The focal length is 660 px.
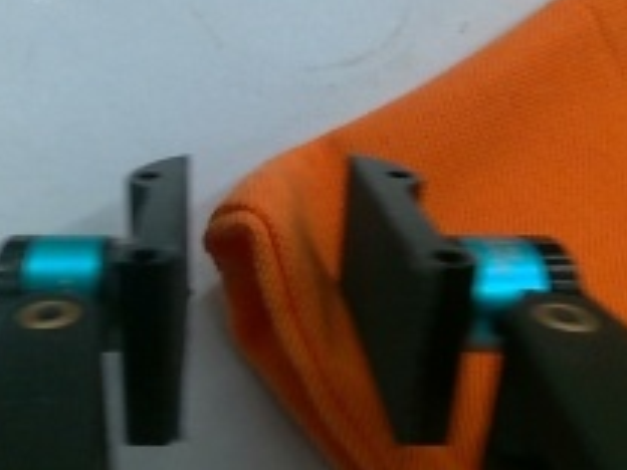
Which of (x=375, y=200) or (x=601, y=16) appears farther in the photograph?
(x=601, y=16)

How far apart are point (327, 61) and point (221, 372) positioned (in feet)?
0.223

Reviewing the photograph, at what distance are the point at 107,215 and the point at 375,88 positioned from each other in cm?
6.0

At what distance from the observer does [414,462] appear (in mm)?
90

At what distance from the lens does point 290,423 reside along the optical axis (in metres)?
0.103

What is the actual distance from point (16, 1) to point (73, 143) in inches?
1.52

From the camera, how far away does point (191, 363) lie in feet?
0.348

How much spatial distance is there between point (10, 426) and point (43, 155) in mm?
76

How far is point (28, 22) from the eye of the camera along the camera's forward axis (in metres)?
0.129

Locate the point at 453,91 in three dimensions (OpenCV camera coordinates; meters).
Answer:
(0.024, -0.025, 0.120)

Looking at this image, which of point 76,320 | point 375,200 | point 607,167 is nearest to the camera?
point 76,320

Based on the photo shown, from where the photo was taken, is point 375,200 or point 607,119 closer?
point 375,200

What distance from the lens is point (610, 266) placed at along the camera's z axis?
0.109 meters

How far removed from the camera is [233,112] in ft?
0.420

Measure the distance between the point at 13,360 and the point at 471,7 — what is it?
0.124m

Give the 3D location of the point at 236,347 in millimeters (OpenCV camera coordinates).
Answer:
(-12, 17, 101)

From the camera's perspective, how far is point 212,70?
5.16 inches

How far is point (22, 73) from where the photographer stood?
12.4 centimetres

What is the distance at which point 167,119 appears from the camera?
0.410 ft

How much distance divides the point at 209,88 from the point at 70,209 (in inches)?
1.46

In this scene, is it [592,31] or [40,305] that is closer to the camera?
[40,305]

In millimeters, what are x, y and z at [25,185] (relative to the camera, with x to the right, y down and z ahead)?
(-54, -9, 115)

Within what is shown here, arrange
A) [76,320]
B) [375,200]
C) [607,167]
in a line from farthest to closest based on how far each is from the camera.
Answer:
[607,167], [375,200], [76,320]
